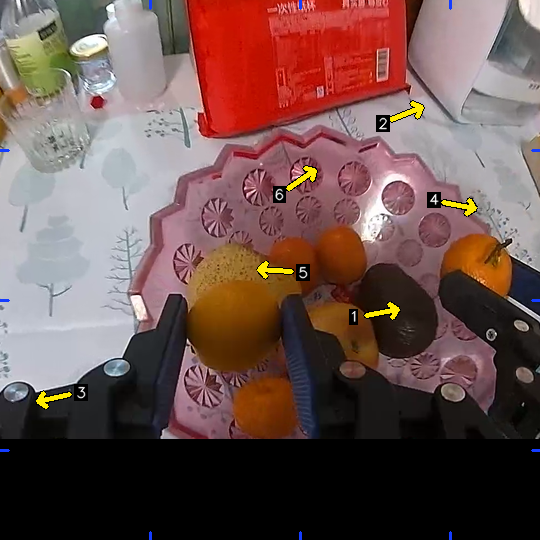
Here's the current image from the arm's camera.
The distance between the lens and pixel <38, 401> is 62 mm.
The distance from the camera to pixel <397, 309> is 219 mm.
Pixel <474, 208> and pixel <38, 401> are 421 mm apart.
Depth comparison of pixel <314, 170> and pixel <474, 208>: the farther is pixel <474, 208>.
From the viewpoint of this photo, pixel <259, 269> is 188 mm away.
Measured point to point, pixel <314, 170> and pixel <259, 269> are 130 mm apart.
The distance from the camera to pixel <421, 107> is 436 mm.
